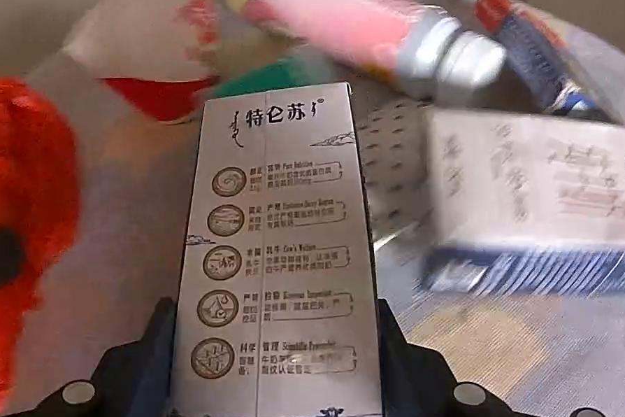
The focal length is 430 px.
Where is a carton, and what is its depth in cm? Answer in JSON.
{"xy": [275, 401], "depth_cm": 8.7}
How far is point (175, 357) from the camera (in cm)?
9.7
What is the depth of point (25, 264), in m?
0.132
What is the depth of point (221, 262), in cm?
11.0
